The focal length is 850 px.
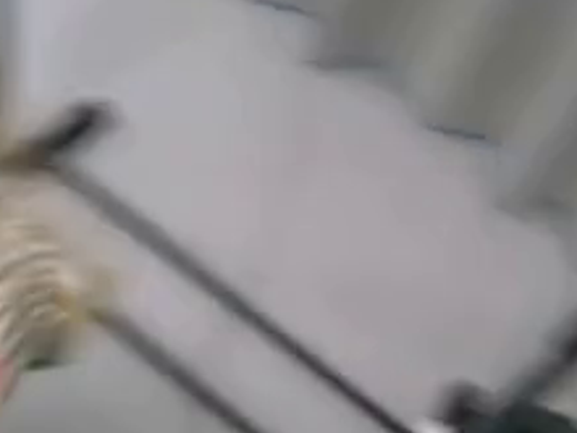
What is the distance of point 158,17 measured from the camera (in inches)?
59.00

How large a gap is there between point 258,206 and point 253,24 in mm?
382

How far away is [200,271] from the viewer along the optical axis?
4.065 feet

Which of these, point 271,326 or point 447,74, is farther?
point 447,74

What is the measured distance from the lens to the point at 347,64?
5.013ft

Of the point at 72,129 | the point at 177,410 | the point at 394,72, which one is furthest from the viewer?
the point at 394,72

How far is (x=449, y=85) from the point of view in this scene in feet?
4.652

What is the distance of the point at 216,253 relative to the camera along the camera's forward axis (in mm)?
1266

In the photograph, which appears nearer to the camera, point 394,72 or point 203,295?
point 203,295

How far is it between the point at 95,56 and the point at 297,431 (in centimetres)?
70.4

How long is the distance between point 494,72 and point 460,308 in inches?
14.82

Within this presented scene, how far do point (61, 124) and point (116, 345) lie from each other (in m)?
0.360

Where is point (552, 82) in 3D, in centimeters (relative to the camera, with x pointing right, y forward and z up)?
(39.8, 133.1, 20.0)

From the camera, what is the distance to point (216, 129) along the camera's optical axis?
1396mm

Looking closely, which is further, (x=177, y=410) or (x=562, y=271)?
(x=562, y=271)

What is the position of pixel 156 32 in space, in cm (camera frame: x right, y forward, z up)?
(-22.9, 147.8, 31.1)

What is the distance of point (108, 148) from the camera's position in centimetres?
132.3

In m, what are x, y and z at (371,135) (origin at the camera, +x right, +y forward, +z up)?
(0.137, 1.467, 0.134)

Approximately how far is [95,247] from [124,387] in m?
0.218

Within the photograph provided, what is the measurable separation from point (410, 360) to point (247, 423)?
0.273 m

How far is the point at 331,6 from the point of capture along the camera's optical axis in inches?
56.65

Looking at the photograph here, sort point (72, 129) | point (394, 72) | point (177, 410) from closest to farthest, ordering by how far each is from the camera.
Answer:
point (177, 410), point (72, 129), point (394, 72)

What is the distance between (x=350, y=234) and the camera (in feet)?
4.414
